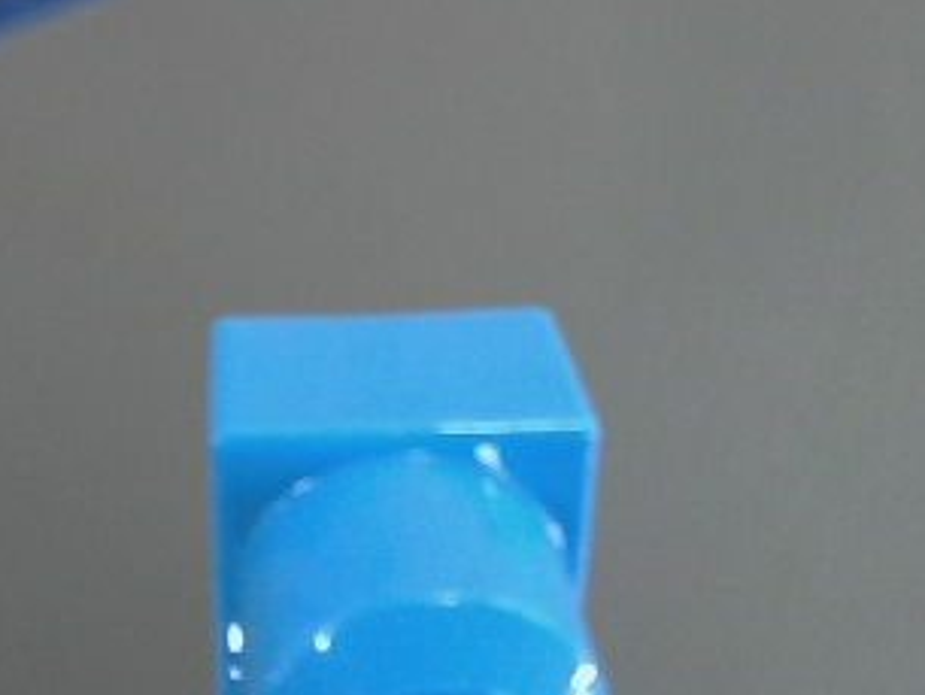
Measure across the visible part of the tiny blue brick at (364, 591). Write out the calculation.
Real span ≈ 3.7 cm
Edge pixels: (221, 596), (585, 585)
Span in pixels = sqrt((585 - 221)^2 + (596 - 585)^2) = 364 px
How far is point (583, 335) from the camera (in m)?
0.348
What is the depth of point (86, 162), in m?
0.334
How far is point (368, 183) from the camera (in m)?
0.341
